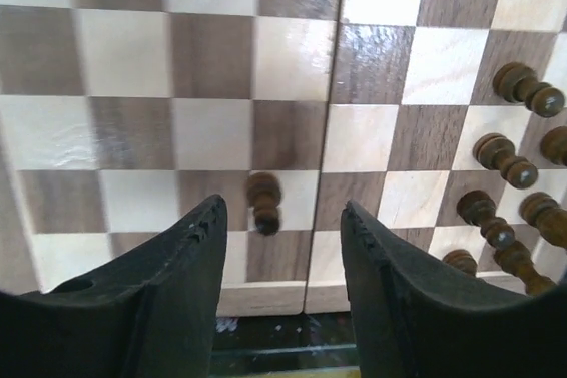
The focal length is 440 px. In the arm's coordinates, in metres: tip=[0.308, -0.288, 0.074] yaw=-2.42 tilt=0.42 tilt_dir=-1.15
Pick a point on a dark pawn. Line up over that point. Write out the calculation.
Dark pawn: pixel (516, 83)
Spot straight below the gripper: (272, 164)
Offset right in the image: about 0.092 m
Offset up in the image: about 0.034 m
Image right, in the arm's axes = (cos(yaw), sin(yaw)) = (cos(-2.42), sin(-2.42)) = (-0.751, -0.661)
Image up, in the arm's axes = (-sin(yaw), cos(yaw)) = (0.661, -0.751)
Move = offset right * image right + offset up * image up = 0.092 * (-0.751, -0.661) + 0.034 * (0.661, -0.751) = (-0.047, -0.086) m
Goal = tip + move = (0.308, -0.288) + (-0.047, -0.086) = (0.261, -0.374) m
Distance to move = sqrt((-0.047)^2 + (-0.086)^2) = 0.098 m
Lined up before moving (within 0.02 m)? 0.098 >= 0.02, so no
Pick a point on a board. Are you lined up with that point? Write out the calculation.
Board: pixel (159, 53)
Spot straight below the gripper: (272, 164)
Offset right in the image: about -0.039 m
Offset up in the image: about 0.046 m
Image right, in the arm's axes = (cos(yaw), sin(yaw)) = (cos(-2.42), sin(-2.42)) = (-0.751, -0.661)
Image up, in the arm's axes = (-sin(yaw), cos(yaw)) = (0.661, -0.751)
Move = offset right * image right + offset up * image up = -0.039 * (-0.751, -0.661) + 0.046 * (0.661, -0.751) = (0.060, -0.009) m
Goal = tip + move = (0.308, -0.288) + (0.060, -0.009) = (0.368, -0.297) m
Distance to move = sqrt(0.060^2 + (-0.009)^2) = 0.061 m
Lined up (within 0.02 m)? 0.061 >= 0.02, so no
